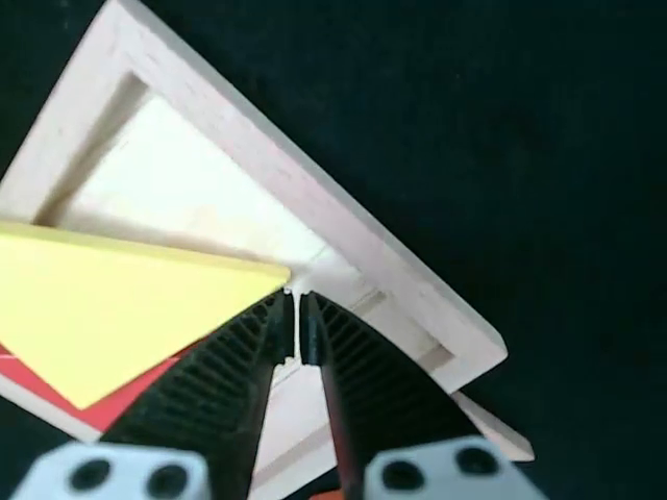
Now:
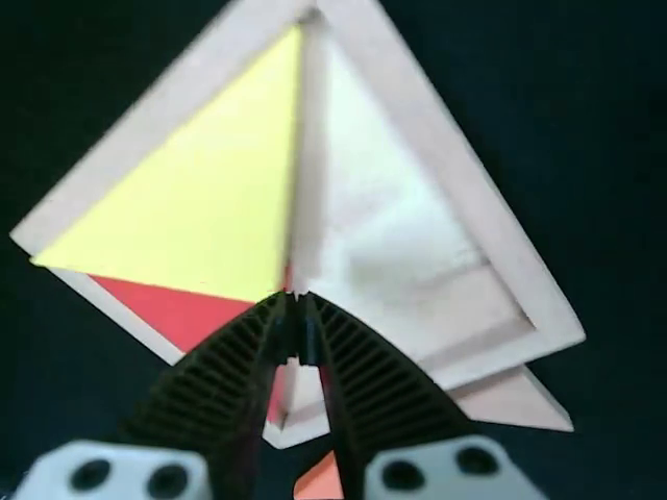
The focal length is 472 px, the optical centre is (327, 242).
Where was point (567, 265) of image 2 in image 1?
[472, 284]
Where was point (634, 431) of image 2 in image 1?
[603, 448]
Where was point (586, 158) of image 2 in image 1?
[453, 175]
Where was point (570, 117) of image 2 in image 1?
[424, 138]
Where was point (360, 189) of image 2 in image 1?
[240, 240]
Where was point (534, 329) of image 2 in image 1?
[453, 356]
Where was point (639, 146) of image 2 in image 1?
[502, 154]
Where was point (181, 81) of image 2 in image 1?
[30, 164]
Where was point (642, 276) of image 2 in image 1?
[553, 284]
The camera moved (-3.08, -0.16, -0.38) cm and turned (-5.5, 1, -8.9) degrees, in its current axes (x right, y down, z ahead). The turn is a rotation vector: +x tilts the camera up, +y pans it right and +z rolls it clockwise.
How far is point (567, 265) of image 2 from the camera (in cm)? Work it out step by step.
In image 1: (472, 284)
Lens distortion: small
Without the rotation = (472, 284) rotated by (5.5, -1, 8.9) degrees = (458, 260)
Parallax in x = 458 − 567 = -109 px
Pixels from centre = 458 − 327 = 131 px
Depth = (focal length × move right − pixels from centre × move ahead) / parallax = (472 × (-3.08) − 131 × (-0.38)) / (-109) = (-1453.76 − (-49.78)) / (-109) = -1403.98 / (-109) = 12.9 cm
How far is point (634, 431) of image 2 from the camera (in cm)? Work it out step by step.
In image 1: (603, 448)
Lens distortion: small
Without the rotation = (603, 448) rotated by (5.5, -1, 8.9) degrees = (552, 432)
Parallax in x = 552 − 634 = -82 px
Pixels from centre = 552 − 327 = 225 px
Depth = (focal length × move right − pixels from centre × move ahead) / parallax = (472 × (-3.08) − 225 × (-0.38)) / (-82) = (-1453.76 − (-85.5)) / (-82) = -1368.26 / (-82) = 16.7 cm
